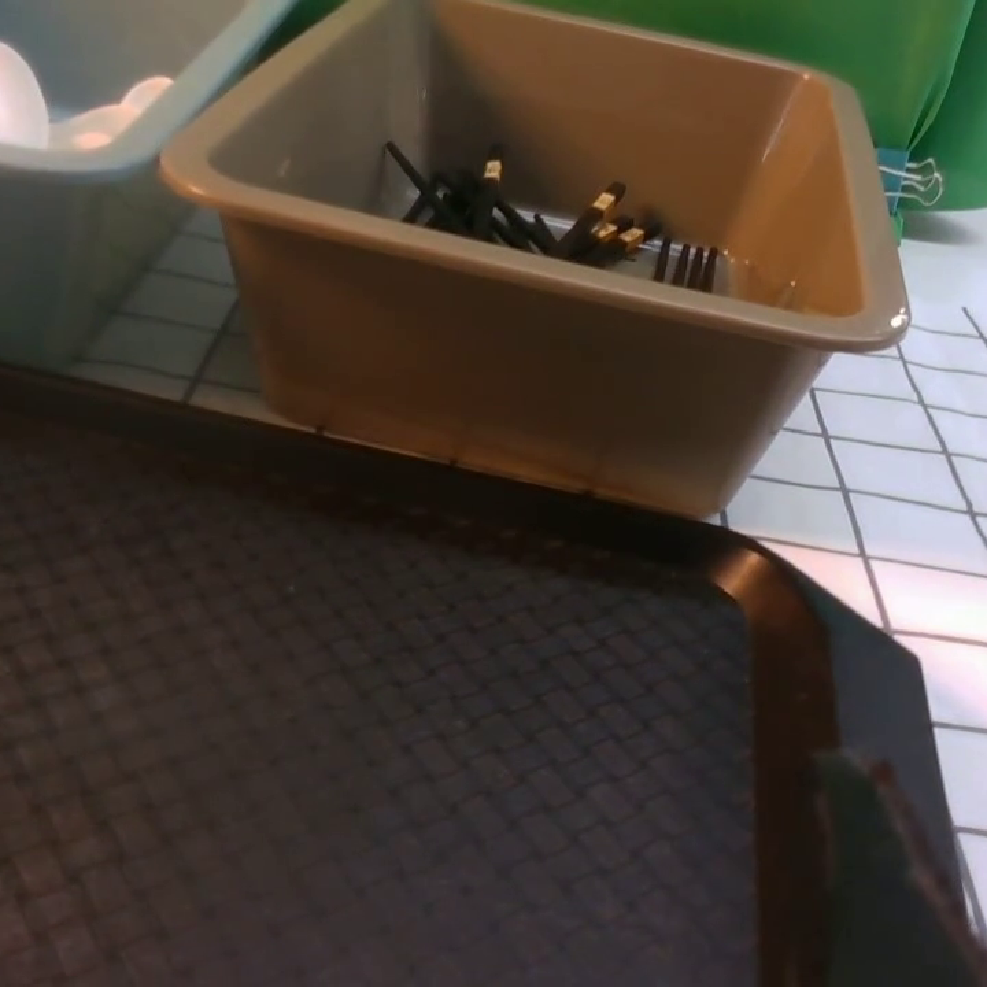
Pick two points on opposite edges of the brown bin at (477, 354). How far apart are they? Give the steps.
Real span ≈ 22.1 cm
Edge pixels: (164, 164), (906, 326)
Span in pixels = sqrt((906 - 164)^2 + (326 - 164)^2) = 759 px
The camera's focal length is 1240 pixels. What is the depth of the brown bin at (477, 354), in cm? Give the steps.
Distance from the camera = focal length * real span / span in pixels = 1240 * 22.1 / 759 = 36.1 cm
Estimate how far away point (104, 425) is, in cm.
39.3
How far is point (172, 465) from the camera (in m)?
0.387
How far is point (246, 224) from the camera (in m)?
0.360
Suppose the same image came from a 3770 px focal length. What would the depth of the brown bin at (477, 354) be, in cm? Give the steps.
Distance from the camera = focal length * real span / span in pixels = 3770 * 22.1 / 759 = 109.8 cm
